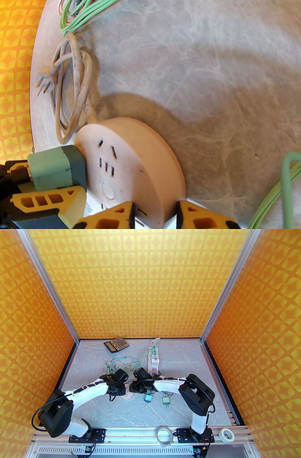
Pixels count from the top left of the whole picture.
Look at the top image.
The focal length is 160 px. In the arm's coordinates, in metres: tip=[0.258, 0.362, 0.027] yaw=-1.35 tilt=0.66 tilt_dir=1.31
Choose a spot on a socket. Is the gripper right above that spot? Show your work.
Socket: at (132, 162)
Spot straight below the gripper: (158, 202)
Error right in the picture: about -0.011 m
Error up in the picture: about 0.029 m
Picture right, in the arm's axes = (cos(yaw), sin(yaw)) = (cos(-1.35), sin(-1.35)) = (0.219, -0.976)
Picture up, in the arm's axes = (-sin(yaw), cos(yaw)) = (0.976, 0.219)
Move = error right * picture right + error up * picture up = -0.011 * (0.219, -0.976) + 0.029 * (0.976, 0.219) = (0.026, 0.017) m
Goal = tip + move = (0.258, 0.362) + (0.026, 0.017) = (0.284, 0.379) m
Length of the move = sqrt(0.026^2 + 0.017^2) = 0.031 m
Lined up (within 0.02 m)? 0.031 >= 0.02, so no
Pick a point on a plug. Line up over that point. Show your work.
Plug: at (56, 168)
Spot straight below the gripper: (158, 202)
Error right in the picture: about -0.060 m
Error up in the picture: about 0.017 m
Picture right, in the arm's axes = (cos(yaw), sin(yaw)) = (cos(-1.35), sin(-1.35)) = (0.219, -0.976)
Picture up, in the arm's axes = (-sin(yaw), cos(yaw)) = (0.976, 0.219)
Move = error right * picture right + error up * picture up = -0.060 * (0.219, -0.976) + 0.017 * (0.976, 0.219) = (0.003, 0.062) m
Goal = tip + move = (0.258, 0.362) + (0.003, 0.062) = (0.261, 0.424) m
Length of the move = sqrt(0.003^2 + 0.062^2) = 0.062 m
Lined up before the move (within 0.02 m)? 0.062 >= 0.02, so no
